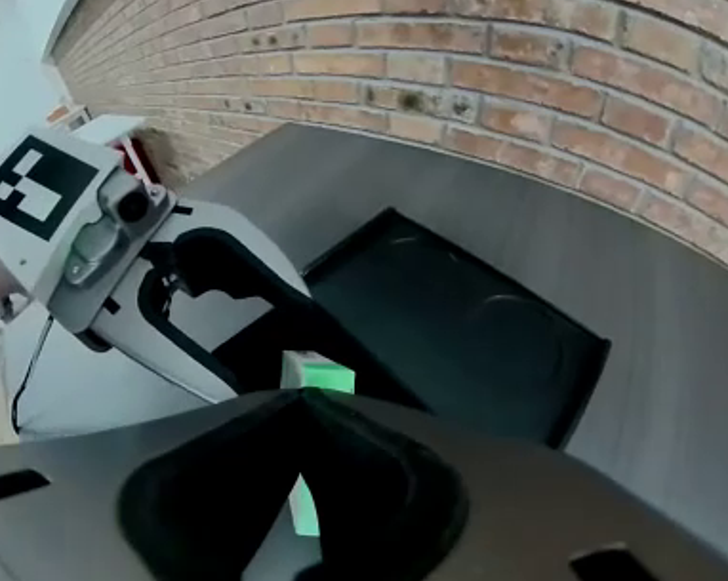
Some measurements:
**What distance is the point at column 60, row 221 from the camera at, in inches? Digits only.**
3.5

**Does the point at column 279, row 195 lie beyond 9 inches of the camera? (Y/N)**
Y

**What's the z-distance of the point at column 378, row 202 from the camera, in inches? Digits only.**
17.2

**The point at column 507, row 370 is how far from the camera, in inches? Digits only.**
8.5

